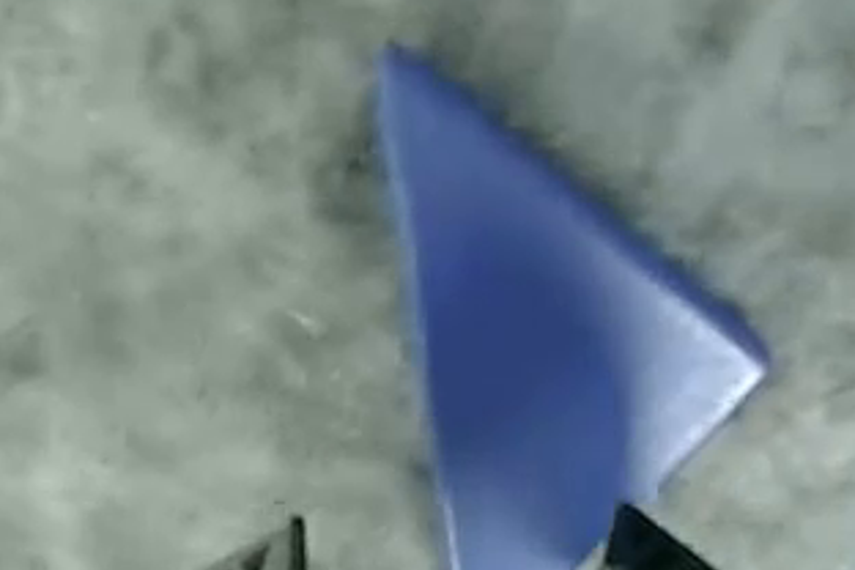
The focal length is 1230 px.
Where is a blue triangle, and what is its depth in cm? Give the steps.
Location: (535, 376)
Endpoints: (419, 360), (733, 308)
Apparent size = sqrt((733 - 419)^2 + (360 - 308)^2) = 318 px
Actual size: about 3.0 cm
Depth = focal length * actual size / apparent size = 1230 * 3.0 / 318 = 11.6 cm
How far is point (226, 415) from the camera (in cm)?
13.1
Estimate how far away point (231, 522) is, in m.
0.136
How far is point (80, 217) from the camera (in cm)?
12.4
